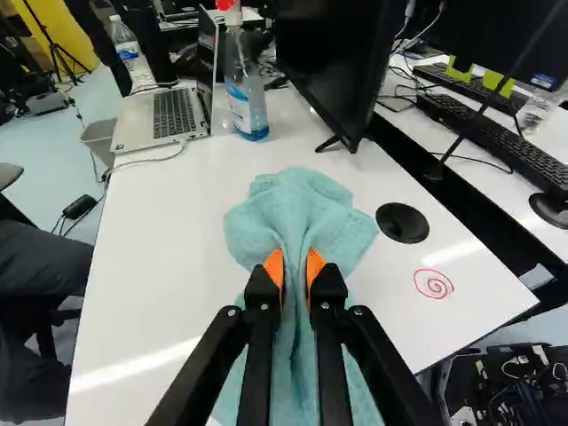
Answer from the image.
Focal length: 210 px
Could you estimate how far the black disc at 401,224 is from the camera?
Approx. 0.364 metres.
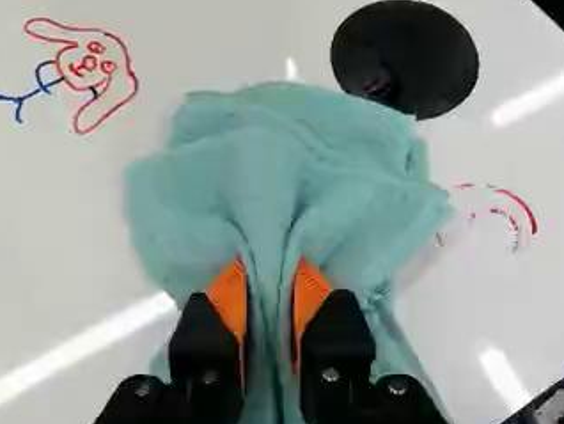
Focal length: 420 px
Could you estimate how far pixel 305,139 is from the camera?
Approx. 0.214 metres.
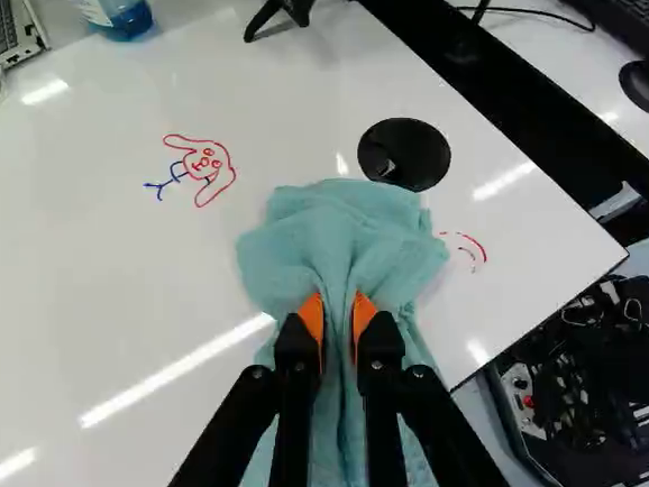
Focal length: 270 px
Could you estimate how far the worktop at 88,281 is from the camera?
Approx. 0.234 metres.
